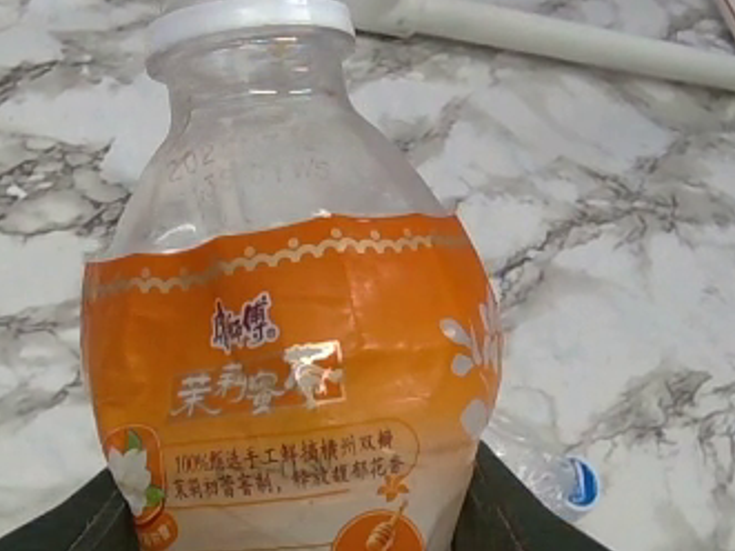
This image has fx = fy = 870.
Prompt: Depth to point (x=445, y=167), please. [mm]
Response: 522 mm.

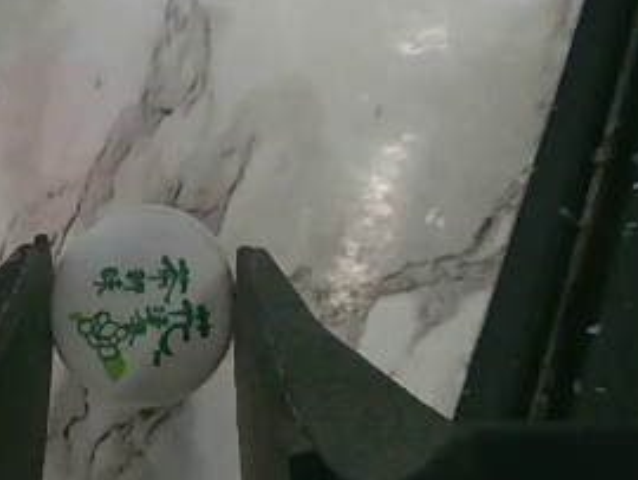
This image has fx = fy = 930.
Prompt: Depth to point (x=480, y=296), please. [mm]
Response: 192 mm.

